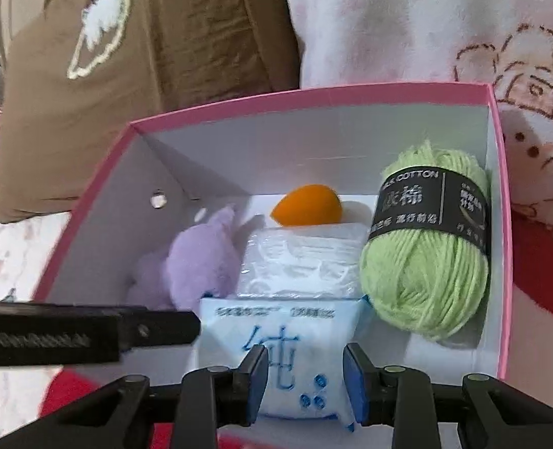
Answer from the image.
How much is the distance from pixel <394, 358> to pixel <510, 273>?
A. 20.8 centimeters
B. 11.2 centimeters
B
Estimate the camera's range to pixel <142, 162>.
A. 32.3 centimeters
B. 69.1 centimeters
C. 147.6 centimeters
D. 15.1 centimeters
A
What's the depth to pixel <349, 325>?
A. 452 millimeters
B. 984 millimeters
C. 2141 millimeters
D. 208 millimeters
D
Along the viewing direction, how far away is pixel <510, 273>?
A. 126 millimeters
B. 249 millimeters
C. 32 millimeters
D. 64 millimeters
A
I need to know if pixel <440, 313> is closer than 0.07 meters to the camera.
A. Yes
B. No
B
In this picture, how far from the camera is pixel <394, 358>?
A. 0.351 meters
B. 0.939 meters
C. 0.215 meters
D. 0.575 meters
C
